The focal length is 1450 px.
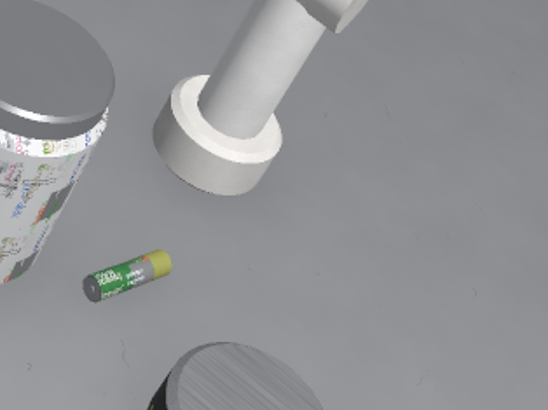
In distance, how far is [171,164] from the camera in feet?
2.669

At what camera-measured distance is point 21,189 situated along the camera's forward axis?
64.6 cm

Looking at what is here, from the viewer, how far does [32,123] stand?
62.1 cm

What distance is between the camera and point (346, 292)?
0.819 m

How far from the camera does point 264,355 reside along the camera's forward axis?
70.6 cm

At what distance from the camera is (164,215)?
794 millimetres

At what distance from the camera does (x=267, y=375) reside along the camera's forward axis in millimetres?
697

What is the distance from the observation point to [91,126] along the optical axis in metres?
0.647
